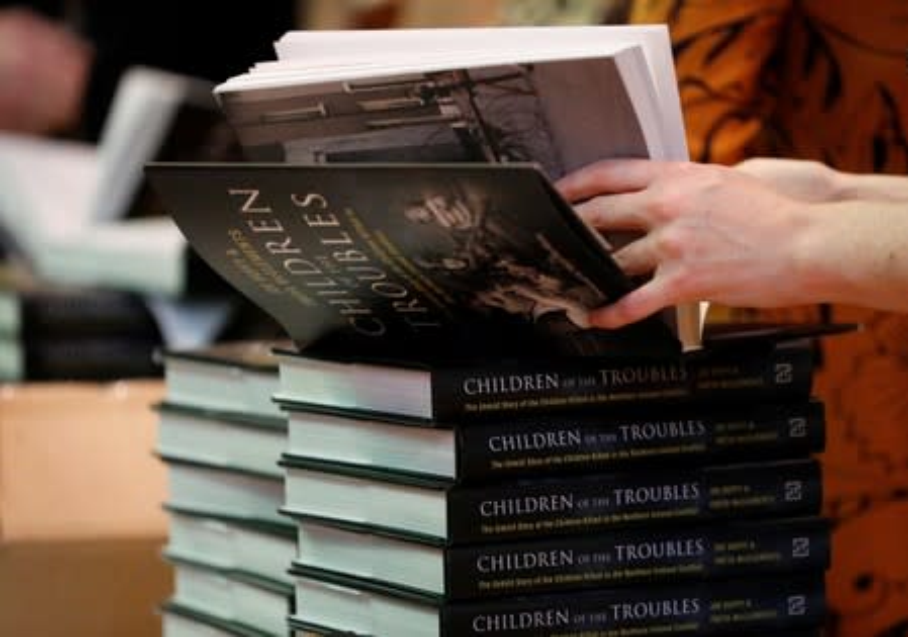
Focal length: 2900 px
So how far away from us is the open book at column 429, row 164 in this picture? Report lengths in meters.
1.32
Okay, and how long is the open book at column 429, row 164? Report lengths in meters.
0.25
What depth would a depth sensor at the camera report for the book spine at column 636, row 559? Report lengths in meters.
1.41
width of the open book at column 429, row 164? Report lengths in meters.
0.15
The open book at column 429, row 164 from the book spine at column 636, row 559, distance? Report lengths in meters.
0.23
